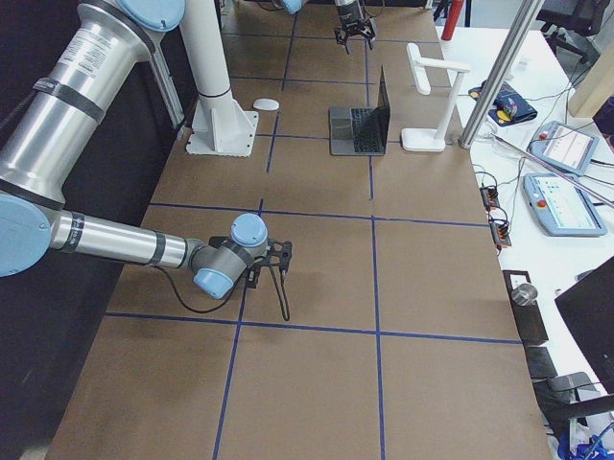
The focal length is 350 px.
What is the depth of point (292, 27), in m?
2.001
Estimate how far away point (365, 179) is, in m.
1.343
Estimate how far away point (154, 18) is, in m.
0.539
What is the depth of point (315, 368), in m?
0.954
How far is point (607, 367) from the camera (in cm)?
87.9
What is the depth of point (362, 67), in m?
1.779
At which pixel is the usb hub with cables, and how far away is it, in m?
(489, 193), 1.390 m
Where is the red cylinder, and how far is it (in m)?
(453, 15), 2.014 m
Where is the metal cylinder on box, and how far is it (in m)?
(525, 294), 1.080 m
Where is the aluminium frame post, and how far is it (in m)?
(493, 92), 1.222 m
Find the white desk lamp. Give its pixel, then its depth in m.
(434, 139), 1.440 m
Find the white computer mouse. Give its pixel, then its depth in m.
(260, 103), 1.578 m
